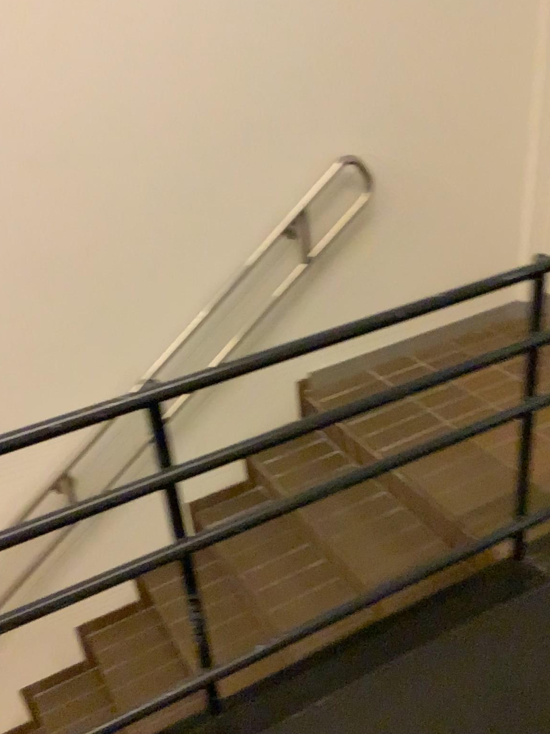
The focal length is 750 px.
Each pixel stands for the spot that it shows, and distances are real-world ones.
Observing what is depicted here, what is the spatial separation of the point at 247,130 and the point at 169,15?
17.0 inches

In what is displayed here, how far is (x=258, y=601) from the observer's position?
2.65m

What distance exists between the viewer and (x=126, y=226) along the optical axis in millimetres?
2476

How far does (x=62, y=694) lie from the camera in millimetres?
2985

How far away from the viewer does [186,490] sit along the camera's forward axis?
118 inches

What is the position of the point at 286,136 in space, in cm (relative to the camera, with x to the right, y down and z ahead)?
(4, -79, 263)

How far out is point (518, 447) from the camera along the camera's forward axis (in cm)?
227

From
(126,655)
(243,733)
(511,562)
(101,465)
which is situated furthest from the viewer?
(126,655)

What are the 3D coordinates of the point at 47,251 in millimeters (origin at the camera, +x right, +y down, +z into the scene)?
(-714, -362, 2382)

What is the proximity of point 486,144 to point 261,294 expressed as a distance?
3.63 ft

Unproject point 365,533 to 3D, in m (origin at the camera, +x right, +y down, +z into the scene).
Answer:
(0.31, 0.57, 2.56)

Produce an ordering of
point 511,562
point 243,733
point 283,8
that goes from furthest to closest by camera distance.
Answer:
point 283,8 → point 511,562 → point 243,733

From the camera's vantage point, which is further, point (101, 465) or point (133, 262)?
point (101, 465)

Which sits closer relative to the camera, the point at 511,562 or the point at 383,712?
the point at 383,712

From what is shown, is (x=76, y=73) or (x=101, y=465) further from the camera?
(x=101, y=465)

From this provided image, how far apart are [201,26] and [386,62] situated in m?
0.71

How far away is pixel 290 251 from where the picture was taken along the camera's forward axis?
2.82 meters

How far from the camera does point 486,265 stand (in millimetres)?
3243

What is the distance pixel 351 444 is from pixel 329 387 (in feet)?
1.02

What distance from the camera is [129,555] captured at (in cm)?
289

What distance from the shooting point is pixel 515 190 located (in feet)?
10.5

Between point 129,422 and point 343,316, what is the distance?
95cm

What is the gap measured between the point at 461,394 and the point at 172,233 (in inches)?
47.2
